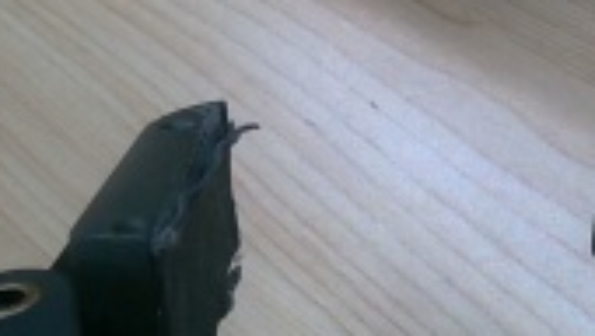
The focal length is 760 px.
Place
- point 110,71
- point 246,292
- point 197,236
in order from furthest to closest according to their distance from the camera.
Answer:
point 110,71
point 246,292
point 197,236

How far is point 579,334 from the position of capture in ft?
0.53

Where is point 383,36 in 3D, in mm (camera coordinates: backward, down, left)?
(-208, -37, -24)

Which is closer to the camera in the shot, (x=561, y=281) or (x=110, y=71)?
(x=561, y=281)

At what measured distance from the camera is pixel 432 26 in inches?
8.07

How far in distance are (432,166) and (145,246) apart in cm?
12.7

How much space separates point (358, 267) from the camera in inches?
7.25

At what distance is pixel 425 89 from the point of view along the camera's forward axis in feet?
0.65

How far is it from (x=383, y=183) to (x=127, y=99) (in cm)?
8.3

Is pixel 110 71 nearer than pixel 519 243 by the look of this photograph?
No

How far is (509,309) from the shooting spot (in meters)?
0.17

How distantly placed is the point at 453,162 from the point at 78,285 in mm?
130

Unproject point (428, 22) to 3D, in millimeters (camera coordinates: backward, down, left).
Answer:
(-206, -40, -36)

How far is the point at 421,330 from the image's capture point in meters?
0.17

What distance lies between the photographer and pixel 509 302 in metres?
0.17

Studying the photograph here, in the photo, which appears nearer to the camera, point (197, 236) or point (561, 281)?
point (197, 236)

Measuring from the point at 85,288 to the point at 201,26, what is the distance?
16.6 centimetres

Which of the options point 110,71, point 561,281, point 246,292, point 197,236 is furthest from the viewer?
point 110,71

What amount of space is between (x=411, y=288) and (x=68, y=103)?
119 millimetres

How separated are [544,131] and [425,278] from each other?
4.7 centimetres

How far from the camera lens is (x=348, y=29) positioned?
0.699 ft

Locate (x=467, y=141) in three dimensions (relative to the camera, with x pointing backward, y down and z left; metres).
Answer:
(-0.189, -0.007, -0.043)

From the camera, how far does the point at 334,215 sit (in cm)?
19.2
